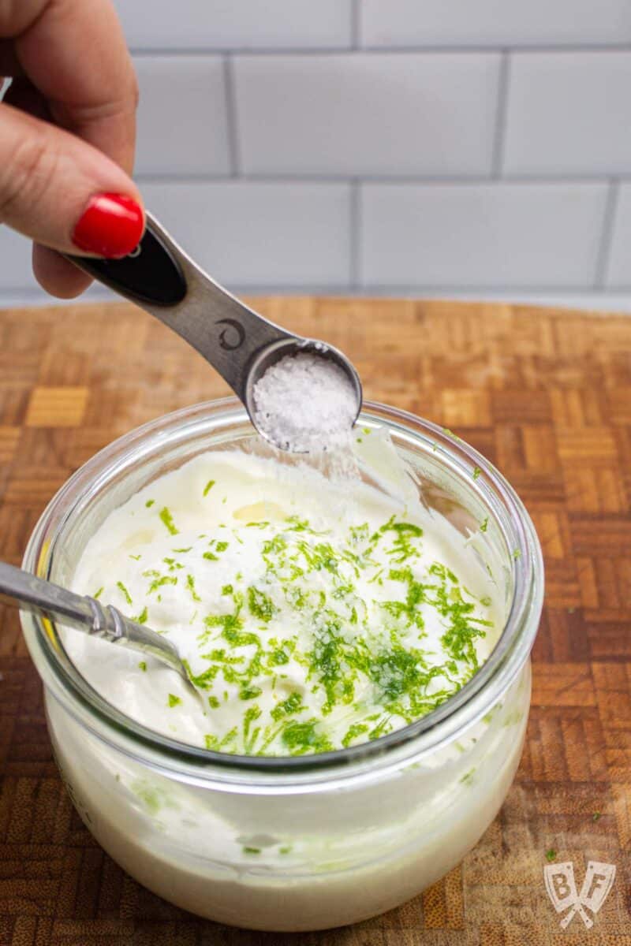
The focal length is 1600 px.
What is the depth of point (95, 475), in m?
0.57
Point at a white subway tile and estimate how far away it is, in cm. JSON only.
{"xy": [367, 113], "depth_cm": 92.0}
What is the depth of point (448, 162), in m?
0.95
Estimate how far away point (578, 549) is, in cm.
63.7
